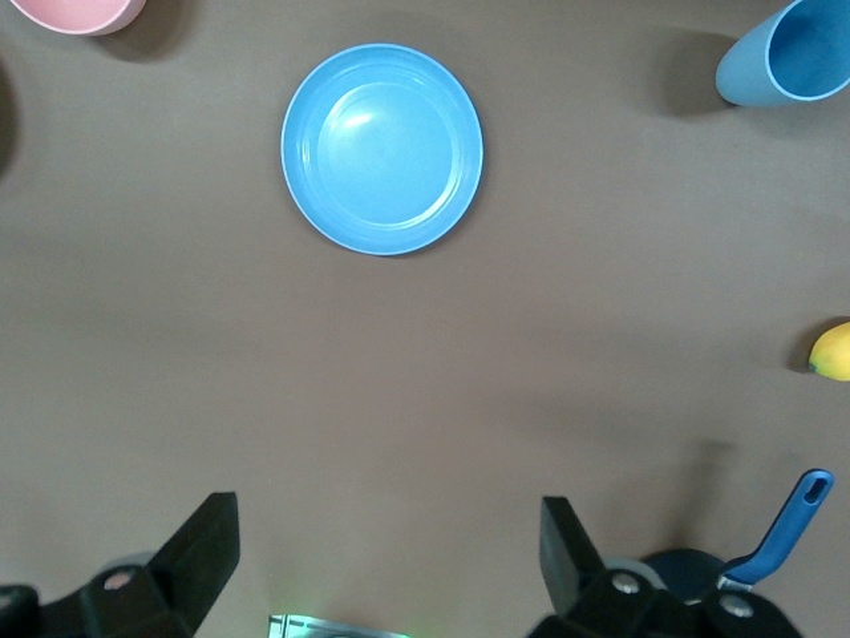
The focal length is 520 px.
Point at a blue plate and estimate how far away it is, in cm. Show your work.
Position in the image: (383, 148)
Opposite edges: (382, 44), (382, 255)
Span in the image = 255 − 44 = 211 px
Real span ≈ 20.2 cm
Distance from the camera = focal length × real span / span in the image = 520 × 20.2 / 211 = 49.8 cm
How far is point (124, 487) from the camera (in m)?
0.64
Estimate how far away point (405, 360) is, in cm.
58.0
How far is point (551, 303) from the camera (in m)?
0.56
